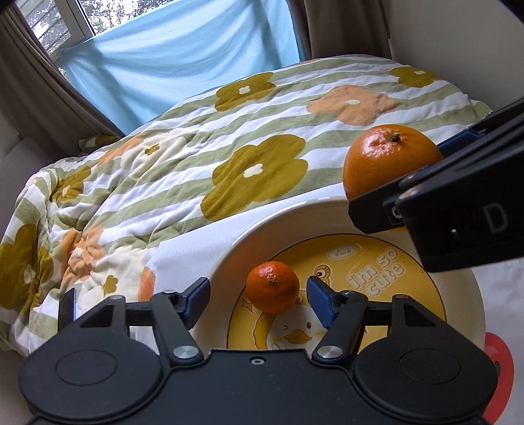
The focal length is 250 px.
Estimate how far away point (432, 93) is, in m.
0.57
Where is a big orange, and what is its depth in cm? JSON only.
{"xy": [271, 283], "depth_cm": 15.2}
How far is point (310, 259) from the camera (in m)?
0.19
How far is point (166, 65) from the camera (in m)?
1.06
